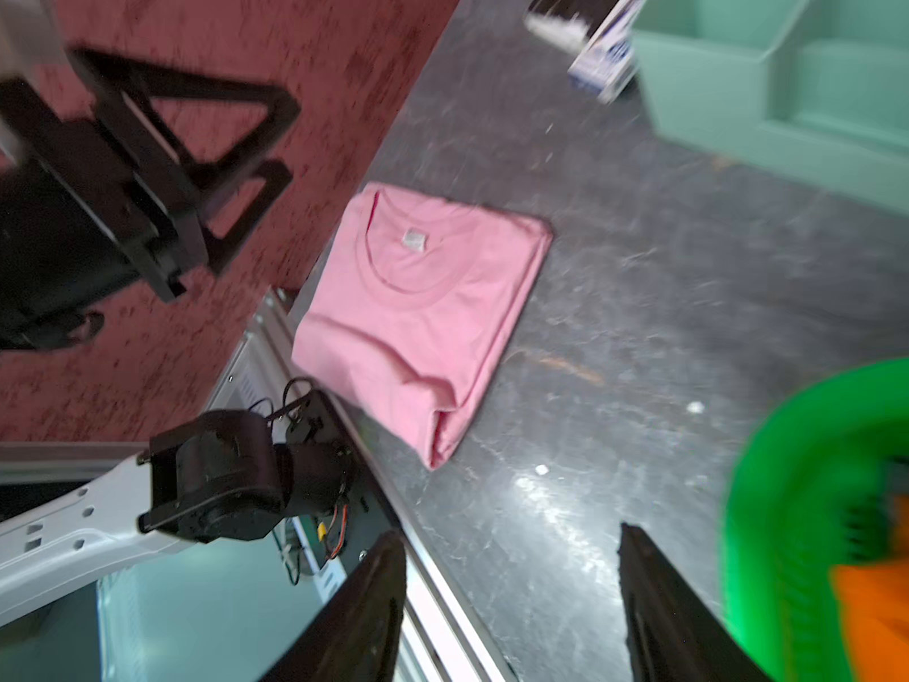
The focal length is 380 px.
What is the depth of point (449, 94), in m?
0.44
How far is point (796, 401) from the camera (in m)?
0.14
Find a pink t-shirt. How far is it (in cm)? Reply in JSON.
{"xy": [430, 271], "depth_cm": 37.7}
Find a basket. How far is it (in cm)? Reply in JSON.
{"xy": [779, 484], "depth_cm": 14.5}
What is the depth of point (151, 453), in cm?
29.4
